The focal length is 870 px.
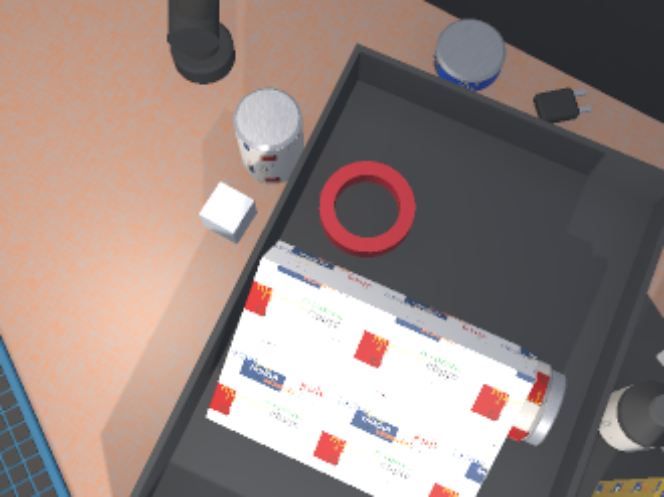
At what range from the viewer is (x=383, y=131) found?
1040 millimetres

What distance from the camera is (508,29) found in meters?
1.469

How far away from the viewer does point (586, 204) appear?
1.016 m

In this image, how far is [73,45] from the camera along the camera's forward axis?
1.072 meters

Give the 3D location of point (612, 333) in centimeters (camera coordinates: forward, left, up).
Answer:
(95.3, -31.0, -9.3)

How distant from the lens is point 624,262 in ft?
3.271

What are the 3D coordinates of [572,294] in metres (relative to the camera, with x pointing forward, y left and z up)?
(0.986, -0.275, -0.053)

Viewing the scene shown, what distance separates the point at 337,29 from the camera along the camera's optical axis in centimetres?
108.1

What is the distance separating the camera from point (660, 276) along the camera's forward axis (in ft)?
3.266

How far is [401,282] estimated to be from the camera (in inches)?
38.93

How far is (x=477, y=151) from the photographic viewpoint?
1.034m
